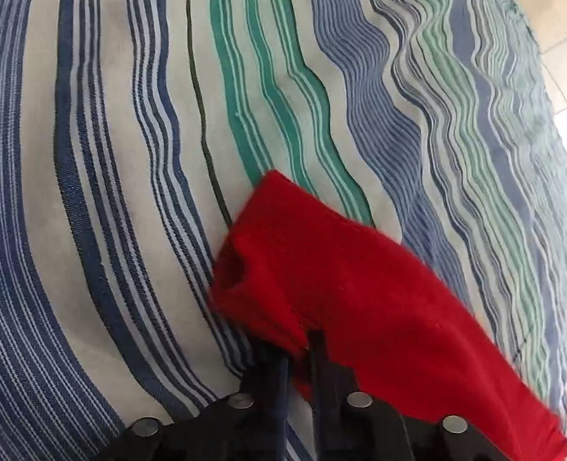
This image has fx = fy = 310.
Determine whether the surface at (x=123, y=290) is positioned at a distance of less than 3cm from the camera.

No.

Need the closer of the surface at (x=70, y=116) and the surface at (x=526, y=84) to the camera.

Closer: the surface at (x=70, y=116)

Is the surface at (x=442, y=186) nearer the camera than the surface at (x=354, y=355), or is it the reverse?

the surface at (x=354, y=355)

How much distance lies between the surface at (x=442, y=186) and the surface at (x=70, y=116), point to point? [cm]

Somewhere around 19.7cm.

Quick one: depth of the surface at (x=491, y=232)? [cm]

Around 20.4cm.

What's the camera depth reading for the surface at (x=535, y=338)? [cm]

About 21.4cm.

